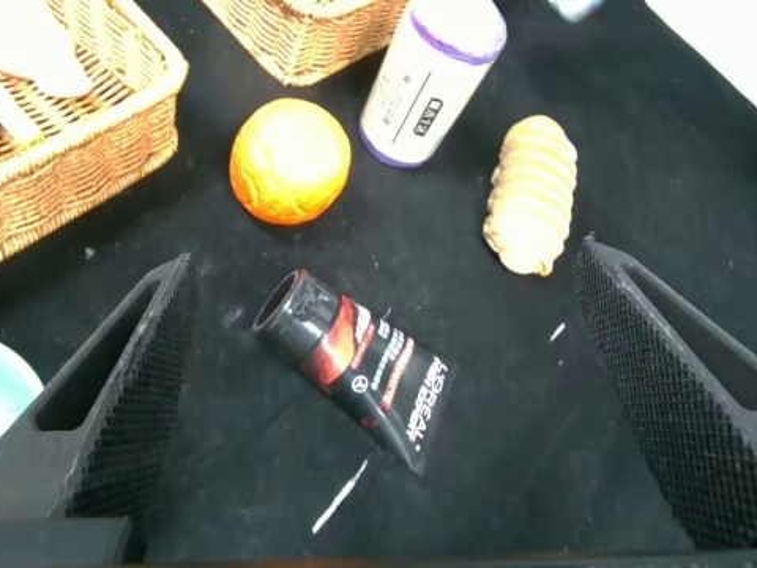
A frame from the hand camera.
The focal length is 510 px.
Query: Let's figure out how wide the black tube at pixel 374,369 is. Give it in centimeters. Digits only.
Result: 5.5
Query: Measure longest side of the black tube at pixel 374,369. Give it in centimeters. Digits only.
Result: 12.9
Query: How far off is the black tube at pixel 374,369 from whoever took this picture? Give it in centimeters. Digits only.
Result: 28.6
